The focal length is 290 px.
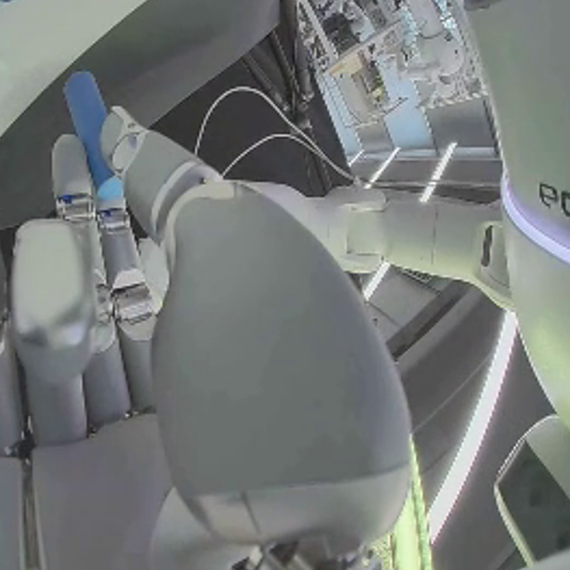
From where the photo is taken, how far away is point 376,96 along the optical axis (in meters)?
3.092

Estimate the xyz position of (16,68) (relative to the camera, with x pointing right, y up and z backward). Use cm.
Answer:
(-18.3, 12.5, -12.1)

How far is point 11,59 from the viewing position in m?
0.110

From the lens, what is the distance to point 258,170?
706mm

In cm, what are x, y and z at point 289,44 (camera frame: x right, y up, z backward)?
(3.9, 45.1, -61.5)

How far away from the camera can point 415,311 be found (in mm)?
3791

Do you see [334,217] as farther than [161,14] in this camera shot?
Yes

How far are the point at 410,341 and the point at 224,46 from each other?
12.172ft

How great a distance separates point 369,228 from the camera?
47.3 centimetres

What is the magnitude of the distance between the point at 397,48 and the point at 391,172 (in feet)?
6.378

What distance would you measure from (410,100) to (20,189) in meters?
4.747

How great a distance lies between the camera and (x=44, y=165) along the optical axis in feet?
0.986

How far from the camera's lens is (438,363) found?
10.051 feet

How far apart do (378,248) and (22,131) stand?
506mm

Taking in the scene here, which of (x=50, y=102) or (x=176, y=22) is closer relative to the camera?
(x=50, y=102)

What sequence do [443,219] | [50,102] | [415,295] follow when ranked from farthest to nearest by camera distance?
1. [415,295]
2. [443,219]
3. [50,102]

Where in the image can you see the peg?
(85, 124)

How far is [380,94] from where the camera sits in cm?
310.3
